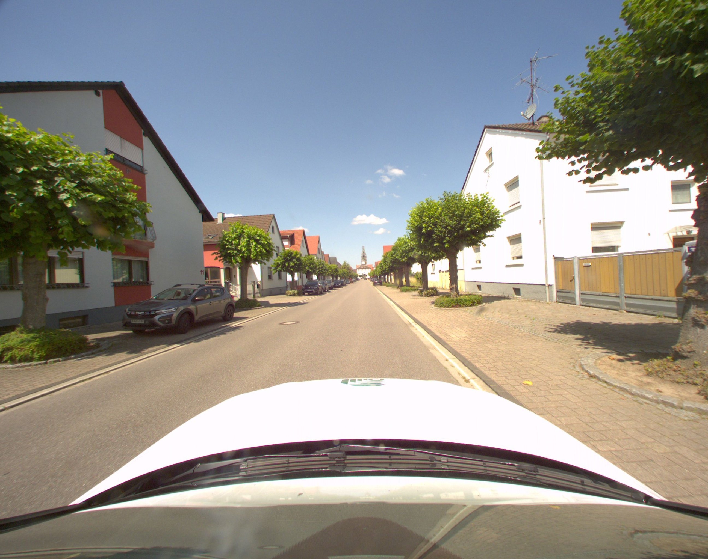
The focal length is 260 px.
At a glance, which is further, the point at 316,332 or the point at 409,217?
the point at 409,217

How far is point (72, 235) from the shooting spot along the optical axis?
22.1ft

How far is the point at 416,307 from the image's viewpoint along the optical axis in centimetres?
1259

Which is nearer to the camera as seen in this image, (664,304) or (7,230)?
(7,230)

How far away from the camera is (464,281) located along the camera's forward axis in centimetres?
2000

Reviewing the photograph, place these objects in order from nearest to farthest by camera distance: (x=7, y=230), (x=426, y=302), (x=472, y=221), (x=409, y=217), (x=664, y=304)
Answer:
(x=7, y=230), (x=664, y=304), (x=472, y=221), (x=409, y=217), (x=426, y=302)

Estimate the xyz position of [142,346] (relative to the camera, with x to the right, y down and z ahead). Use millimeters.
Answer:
(-5558, 1732, 6813)

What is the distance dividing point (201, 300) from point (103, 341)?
2.91m

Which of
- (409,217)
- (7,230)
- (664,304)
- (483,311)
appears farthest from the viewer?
(409,217)

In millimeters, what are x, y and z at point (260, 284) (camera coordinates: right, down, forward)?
(-10077, 621, 27222)

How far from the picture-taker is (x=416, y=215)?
12.0m

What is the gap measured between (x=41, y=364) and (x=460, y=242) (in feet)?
41.8

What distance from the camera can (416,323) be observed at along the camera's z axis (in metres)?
8.61

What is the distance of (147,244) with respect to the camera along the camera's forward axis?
1222cm

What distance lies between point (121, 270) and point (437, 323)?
13962 mm

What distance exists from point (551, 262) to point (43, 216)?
15.2m

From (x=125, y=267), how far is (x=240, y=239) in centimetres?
548

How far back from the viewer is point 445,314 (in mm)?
9953

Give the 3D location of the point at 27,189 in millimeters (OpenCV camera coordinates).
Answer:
(-6783, -1792, 5426)

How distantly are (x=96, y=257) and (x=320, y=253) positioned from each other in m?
53.4

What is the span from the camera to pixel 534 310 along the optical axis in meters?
9.05

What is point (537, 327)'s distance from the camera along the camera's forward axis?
21.5ft

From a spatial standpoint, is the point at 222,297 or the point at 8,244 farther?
the point at 222,297
